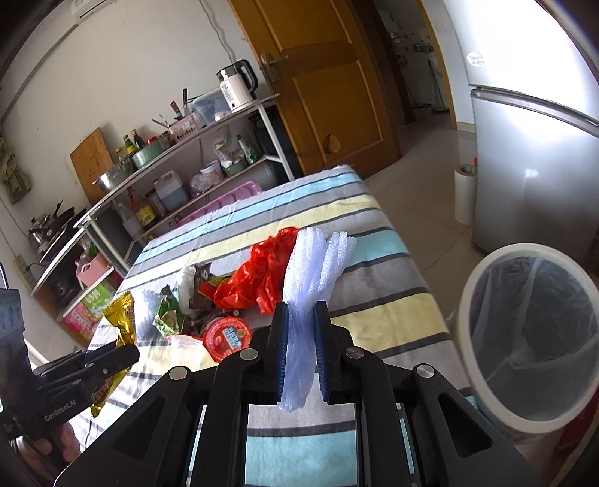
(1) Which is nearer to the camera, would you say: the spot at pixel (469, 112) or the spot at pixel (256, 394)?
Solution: The spot at pixel (256, 394).
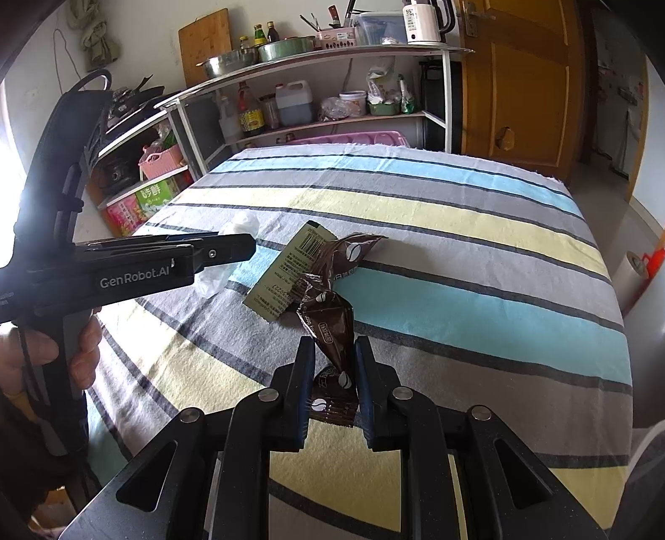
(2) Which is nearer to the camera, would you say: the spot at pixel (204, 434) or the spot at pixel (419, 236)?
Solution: The spot at pixel (204, 434).
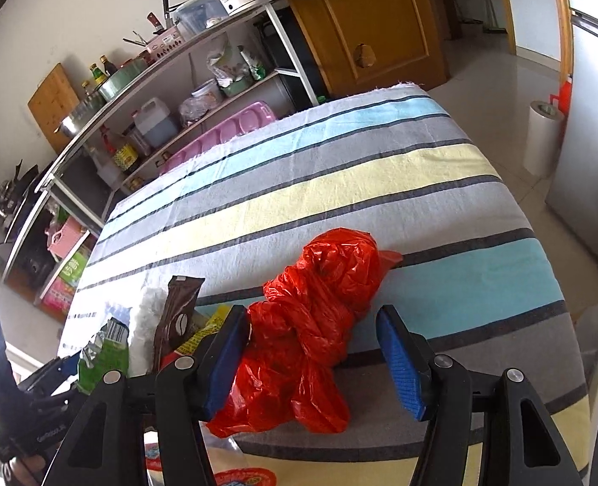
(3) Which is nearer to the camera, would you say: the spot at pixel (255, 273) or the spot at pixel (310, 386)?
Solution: The spot at pixel (310, 386).
